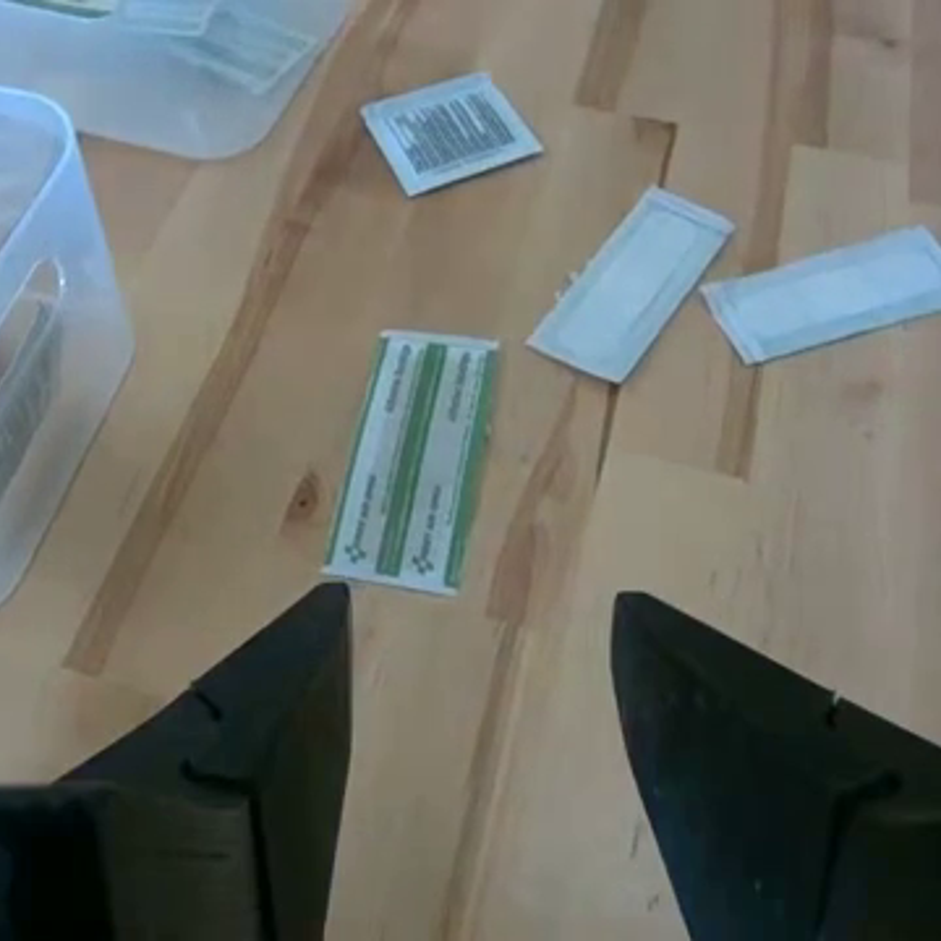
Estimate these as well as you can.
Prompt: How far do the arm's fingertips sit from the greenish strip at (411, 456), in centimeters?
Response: Around 15.5 cm to the greenish strip at (411, 456).

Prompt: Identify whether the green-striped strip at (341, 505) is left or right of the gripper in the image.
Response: The answer is left.

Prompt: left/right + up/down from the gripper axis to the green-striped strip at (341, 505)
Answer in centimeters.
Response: It's 3.3 cm to the left and 3.9 cm down.

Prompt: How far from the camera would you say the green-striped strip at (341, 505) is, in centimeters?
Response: It's 25.4 cm away.

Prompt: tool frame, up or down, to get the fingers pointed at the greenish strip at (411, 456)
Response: For pointing at the greenish strip at (411, 456), the required vertical shift in the end effector's frame is down.

